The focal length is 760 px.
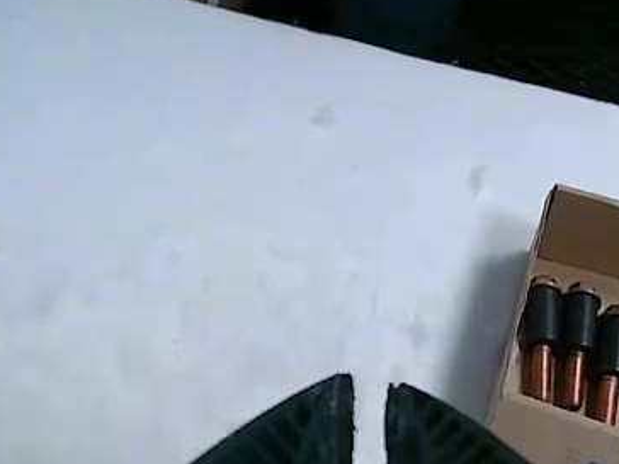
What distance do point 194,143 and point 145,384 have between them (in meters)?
0.18

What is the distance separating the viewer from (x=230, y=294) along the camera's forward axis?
40.2cm

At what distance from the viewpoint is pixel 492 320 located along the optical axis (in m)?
0.39

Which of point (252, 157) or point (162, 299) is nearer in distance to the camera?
point (162, 299)

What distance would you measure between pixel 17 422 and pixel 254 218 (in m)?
0.16

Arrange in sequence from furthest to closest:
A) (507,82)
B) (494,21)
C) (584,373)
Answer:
(494,21), (507,82), (584,373)

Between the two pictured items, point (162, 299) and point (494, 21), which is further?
point (494, 21)

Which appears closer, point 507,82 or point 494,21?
point 507,82

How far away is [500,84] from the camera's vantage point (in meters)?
0.55

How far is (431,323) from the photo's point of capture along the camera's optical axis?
1.285 ft

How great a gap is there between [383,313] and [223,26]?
295 millimetres

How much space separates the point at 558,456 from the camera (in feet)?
1.02

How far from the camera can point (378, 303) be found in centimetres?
40.0

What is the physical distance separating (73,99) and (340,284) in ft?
0.75

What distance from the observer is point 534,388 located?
0.35m

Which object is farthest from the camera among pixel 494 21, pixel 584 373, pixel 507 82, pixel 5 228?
pixel 494 21

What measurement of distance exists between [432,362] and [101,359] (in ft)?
0.52

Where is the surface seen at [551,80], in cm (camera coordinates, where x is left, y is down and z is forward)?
(-24.7, -15.6, 77.1)

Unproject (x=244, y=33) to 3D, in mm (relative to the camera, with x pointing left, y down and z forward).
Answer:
(47, -146, 587)

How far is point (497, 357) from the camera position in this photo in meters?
0.38

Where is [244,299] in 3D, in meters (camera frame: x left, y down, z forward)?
(0.033, 0.035, 0.401)

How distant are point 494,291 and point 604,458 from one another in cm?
12.5

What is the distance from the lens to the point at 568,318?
0.37m
